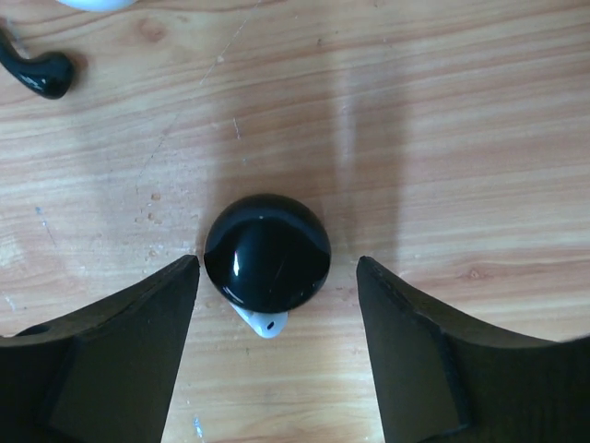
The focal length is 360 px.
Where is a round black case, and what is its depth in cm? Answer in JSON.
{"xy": [268, 252], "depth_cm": 13.0}
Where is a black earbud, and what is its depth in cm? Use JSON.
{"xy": [37, 73], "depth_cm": 11.8}
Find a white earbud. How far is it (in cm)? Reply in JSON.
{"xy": [263, 321], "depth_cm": 15.4}
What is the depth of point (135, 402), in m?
0.093
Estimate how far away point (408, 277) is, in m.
0.158
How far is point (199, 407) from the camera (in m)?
0.189
